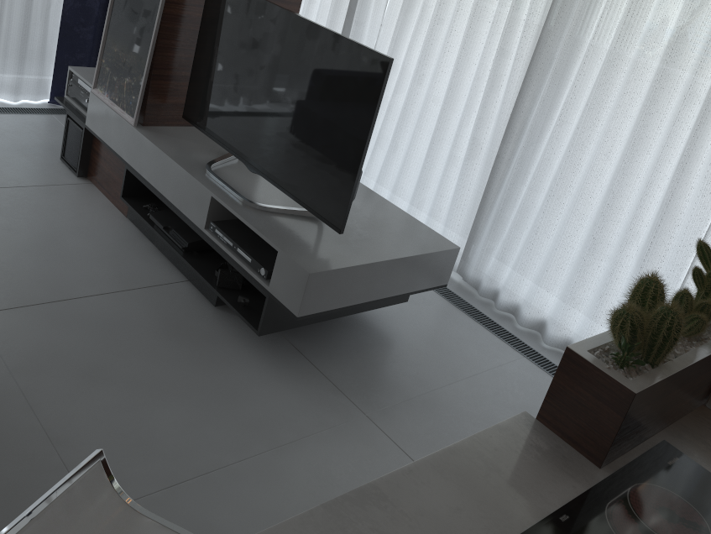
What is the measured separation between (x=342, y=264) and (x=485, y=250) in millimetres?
1390

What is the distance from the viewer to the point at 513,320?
3.94 m

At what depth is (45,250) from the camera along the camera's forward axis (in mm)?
3298

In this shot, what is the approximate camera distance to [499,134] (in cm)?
386

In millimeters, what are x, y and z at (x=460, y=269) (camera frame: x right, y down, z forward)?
(581, 13, 4143)

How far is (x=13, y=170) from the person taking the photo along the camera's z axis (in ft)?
12.8

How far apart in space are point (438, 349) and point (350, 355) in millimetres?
470

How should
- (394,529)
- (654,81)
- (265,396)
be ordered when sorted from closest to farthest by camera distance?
(394,529)
(265,396)
(654,81)

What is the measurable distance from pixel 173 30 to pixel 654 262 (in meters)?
2.45

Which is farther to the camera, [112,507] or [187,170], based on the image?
[187,170]

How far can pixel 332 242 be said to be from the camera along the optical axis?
2972 millimetres

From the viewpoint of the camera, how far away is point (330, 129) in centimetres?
281

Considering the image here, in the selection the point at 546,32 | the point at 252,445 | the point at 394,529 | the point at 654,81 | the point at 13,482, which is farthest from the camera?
the point at 546,32

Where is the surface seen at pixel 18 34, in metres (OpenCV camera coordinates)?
(-2.14, -1.47, 4.55)

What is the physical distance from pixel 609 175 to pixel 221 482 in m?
2.23

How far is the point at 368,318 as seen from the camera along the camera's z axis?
3550 millimetres

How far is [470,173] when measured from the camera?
4.03m

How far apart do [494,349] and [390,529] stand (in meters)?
2.33

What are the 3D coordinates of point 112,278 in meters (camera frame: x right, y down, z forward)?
(-1.06, 0.05, 3.25)

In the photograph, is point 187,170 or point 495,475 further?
point 187,170

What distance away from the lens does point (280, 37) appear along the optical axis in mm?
2958

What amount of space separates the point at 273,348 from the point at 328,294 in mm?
451
